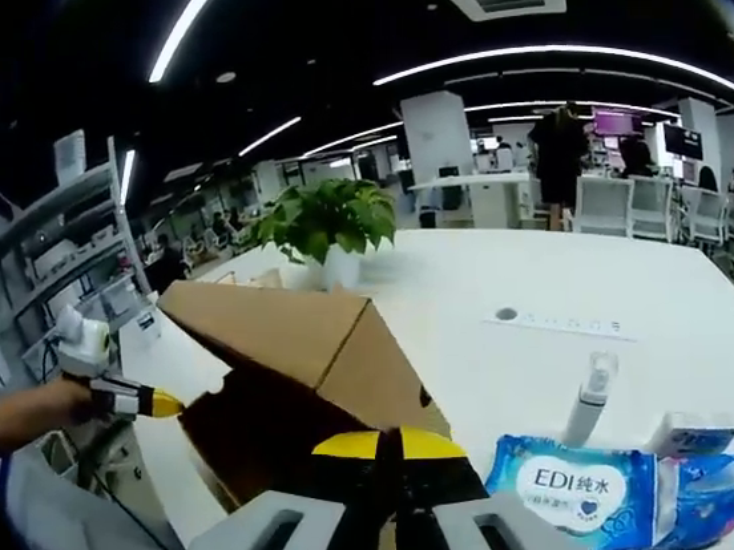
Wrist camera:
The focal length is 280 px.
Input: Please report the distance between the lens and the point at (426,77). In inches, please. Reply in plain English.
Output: In this image, the depth of the point at (426,77) is roughly 164.7 in.
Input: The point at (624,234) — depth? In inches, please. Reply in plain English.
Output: The distance from the camera to the point at (624,234) is 54.3 in.
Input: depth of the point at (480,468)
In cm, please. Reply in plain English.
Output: The estimated depth of the point at (480,468) from the camera is 22.0 cm.
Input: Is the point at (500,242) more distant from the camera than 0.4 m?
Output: yep
